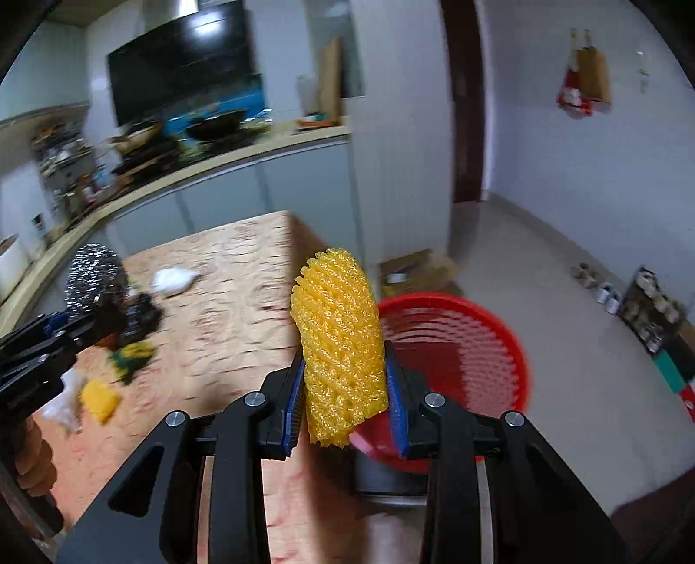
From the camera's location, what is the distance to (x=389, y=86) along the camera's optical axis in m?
0.665

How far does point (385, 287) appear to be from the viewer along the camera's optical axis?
3.418 ft

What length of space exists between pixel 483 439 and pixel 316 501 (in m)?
0.161

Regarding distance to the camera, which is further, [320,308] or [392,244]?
[392,244]

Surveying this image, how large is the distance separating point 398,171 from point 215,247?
0.660m

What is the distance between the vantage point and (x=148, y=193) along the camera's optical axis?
840 mm

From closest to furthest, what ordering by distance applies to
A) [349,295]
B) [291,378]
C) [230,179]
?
[291,378]
[349,295]
[230,179]

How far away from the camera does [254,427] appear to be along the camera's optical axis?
67 mm

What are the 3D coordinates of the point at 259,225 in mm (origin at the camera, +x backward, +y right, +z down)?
(-519, -175, -122)

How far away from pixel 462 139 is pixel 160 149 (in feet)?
6.603

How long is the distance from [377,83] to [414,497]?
1.013 meters

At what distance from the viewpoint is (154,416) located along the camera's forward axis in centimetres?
20.7

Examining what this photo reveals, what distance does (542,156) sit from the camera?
132.7 centimetres

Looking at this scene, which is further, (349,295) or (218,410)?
(218,410)

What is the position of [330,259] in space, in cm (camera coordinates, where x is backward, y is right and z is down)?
(-12.0, -0.7, -1.2)

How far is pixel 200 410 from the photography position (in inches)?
8.48

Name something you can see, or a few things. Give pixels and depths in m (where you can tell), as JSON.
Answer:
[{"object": "red mesh basket", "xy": [478, 342]}, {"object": "yellow foam fruit net", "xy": [339, 349]}, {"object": "cardboard box", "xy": [413, 269], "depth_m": 1.094}, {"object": "cream counter", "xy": [217, 165], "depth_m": 0.892}]

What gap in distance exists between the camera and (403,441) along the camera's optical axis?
0.065 m
